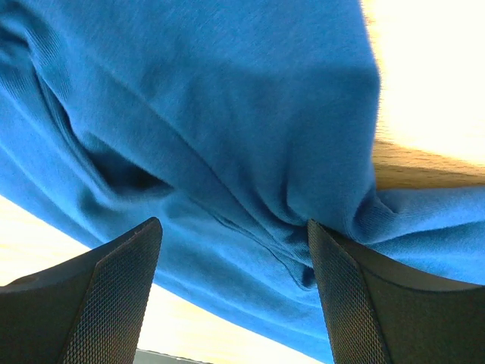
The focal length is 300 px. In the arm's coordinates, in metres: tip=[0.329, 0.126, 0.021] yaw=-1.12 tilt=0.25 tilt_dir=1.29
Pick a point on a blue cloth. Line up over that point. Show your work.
Blue cloth: pixel (217, 119)
Where the gripper would land: (232, 222)
Offset right in the picture ≈ -0.003 m
Offset up in the picture ≈ 0.057 m
Picture right, in the arm's axes = (cos(yaw), sin(yaw)) = (cos(-1.12), sin(-1.12)) = (0.436, -0.900)
Picture up, in the arm's axes = (-sin(yaw), cos(yaw)) = (0.900, 0.436)
Move = offset right × picture right + offset up × picture up = -0.003 × (0.436, -0.900) + 0.057 × (0.900, 0.436) = (0.050, 0.028) m
Target = tip + move = (0.329, 0.126) + (0.050, 0.028) = (0.379, 0.154) m
Length of the move = √(0.050² + 0.028²) = 0.057 m
Lined up before moving (within 0.02 m)? 0.057 ≥ 0.02, so no
